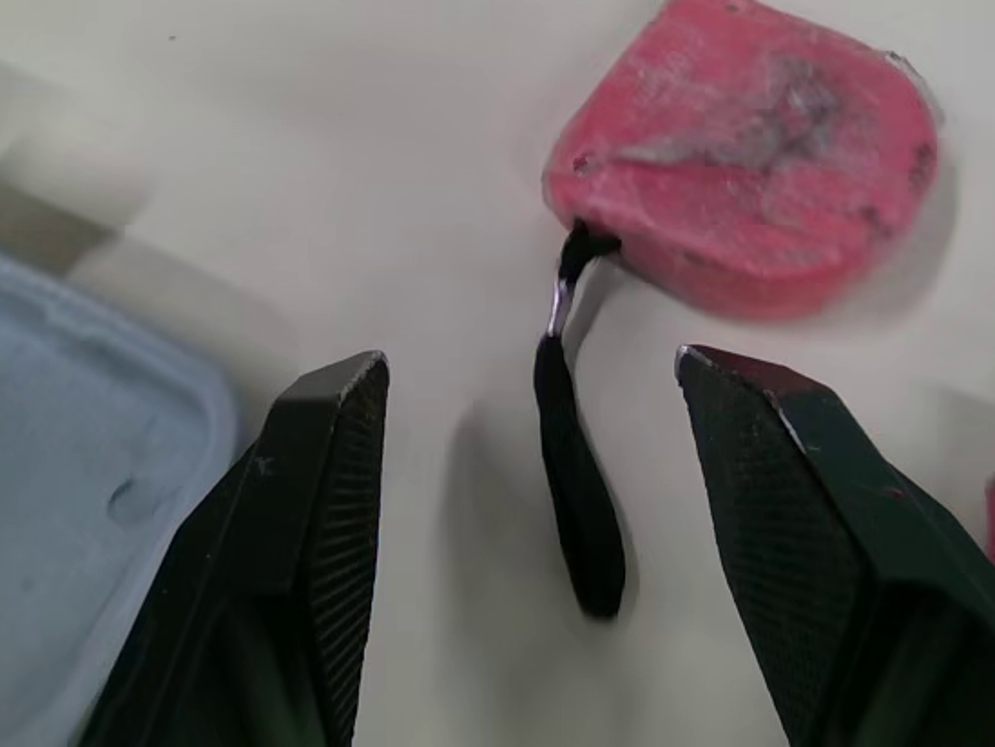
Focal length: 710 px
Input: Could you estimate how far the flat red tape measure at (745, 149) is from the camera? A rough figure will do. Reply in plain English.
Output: About 5 inches from the camera.
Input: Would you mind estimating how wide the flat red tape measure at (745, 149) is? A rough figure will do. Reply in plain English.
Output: Approximately 2 inches.
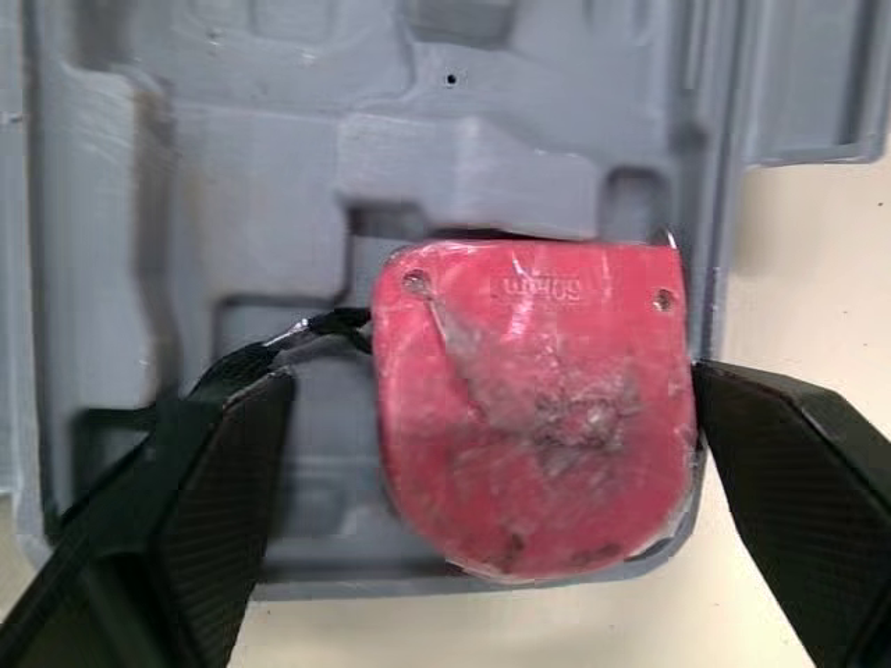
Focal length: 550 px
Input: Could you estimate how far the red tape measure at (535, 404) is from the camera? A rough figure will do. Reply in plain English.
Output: About 3 inches from the camera.
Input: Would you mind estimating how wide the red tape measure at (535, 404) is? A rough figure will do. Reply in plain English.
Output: Approximately 2 inches.
